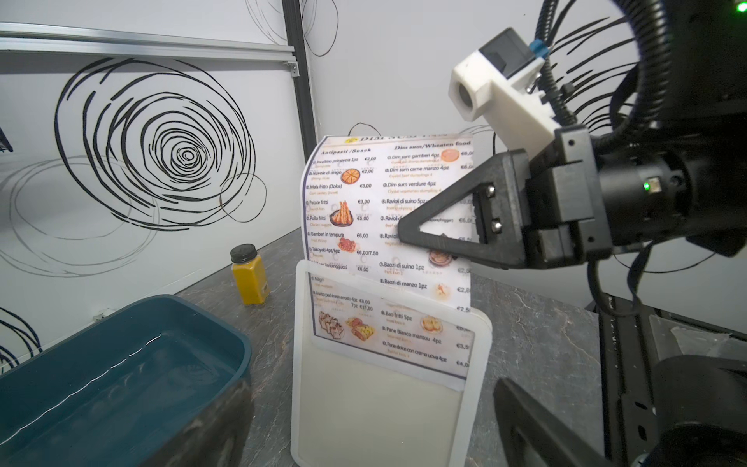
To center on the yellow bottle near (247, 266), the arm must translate left.
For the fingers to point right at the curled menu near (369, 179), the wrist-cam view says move up.
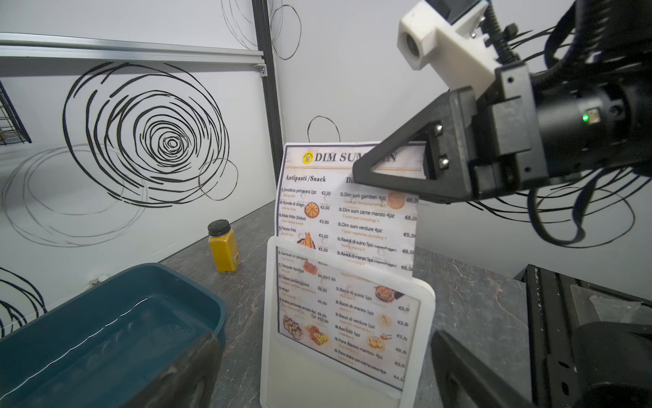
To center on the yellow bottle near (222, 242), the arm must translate left.
